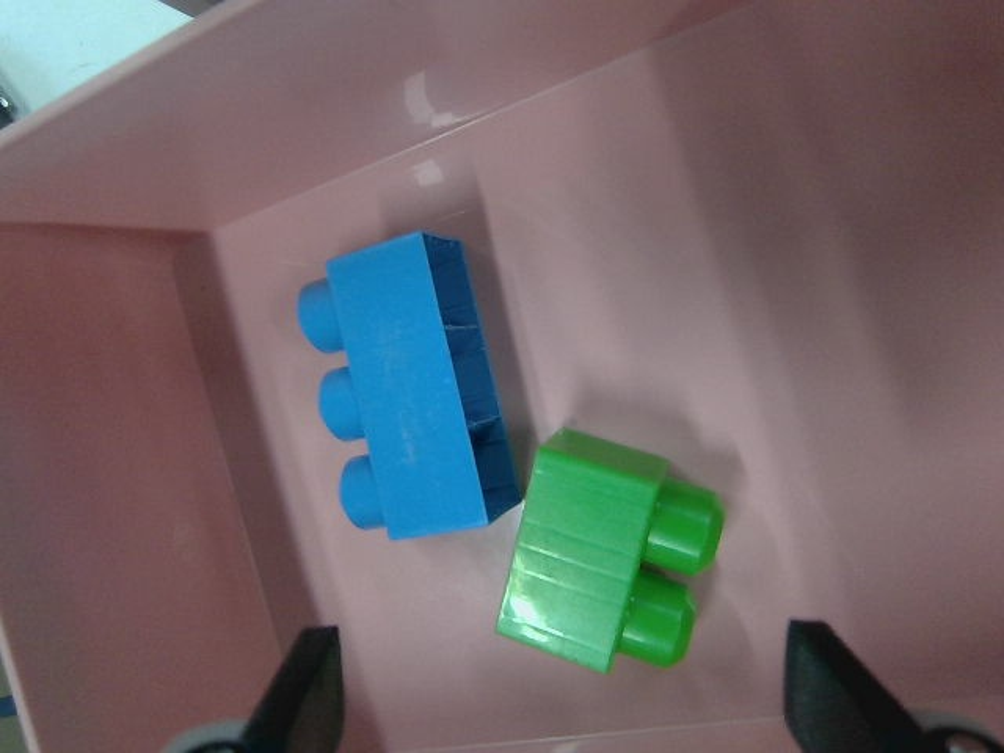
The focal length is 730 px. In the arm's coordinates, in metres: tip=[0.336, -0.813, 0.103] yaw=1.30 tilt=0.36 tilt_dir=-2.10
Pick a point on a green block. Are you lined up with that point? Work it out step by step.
Green block: at (604, 513)
Going straight down, the gripper lands at: (615, 564)
Gap right in the image ≈ -0.002 m
Gap up in the image ≈ 0.015 m
Image right, in the arm's axes = (cos(yaw), sin(yaw)) = (cos(1.30), sin(1.30)) = (0.267, 0.964)
Image up, in the arm's axes = (-sin(yaw), cos(yaw)) = (-0.964, 0.267)
Move = gap right * image right + gap up * image up = -0.002 * (0.267, 0.964) + 0.015 * (-0.964, 0.267) = (-0.015, 0.002) m
Goal = tip + move = (0.336, -0.813) + (-0.015, 0.002) = (0.321, -0.811) m
Distance to move = sqrt((-0.015)^2 + 0.002^2) = 0.015 m
Lined up (within 0.02 m)? 0.015 < 0.02, so yes
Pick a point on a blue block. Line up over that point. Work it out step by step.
Blue block: at (413, 392)
Going straight down, the gripper lands at: (615, 564)
Gap right in the image ≈ -0.063 m
Gap up in the image ≈ 0.051 m
Image right, in the arm's axes = (cos(yaw), sin(yaw)) = (cos(1.30), sin(1.30)) = (0.267, 0.964)
Image up, in the arm's axes = (-sin(yaw), cos(yaw)) = (-0.964, 0.267)
Move = gap right * image right + gap up * image up = -0.063 * (0.267, 0.964) + 0.051 * (-0.964, 0.267) = (-0.066, -0.047) m
Goal = tip + move = (0.336, -0.813) + (-0.066, -0.047) = (0.270, -0.860) m
Distance to move = sqrt((-0.066)^2 + (-0.047)^2) = 0.081 m
Lined up already (within 0.02 m)? 0.081 >= 0.02, so no
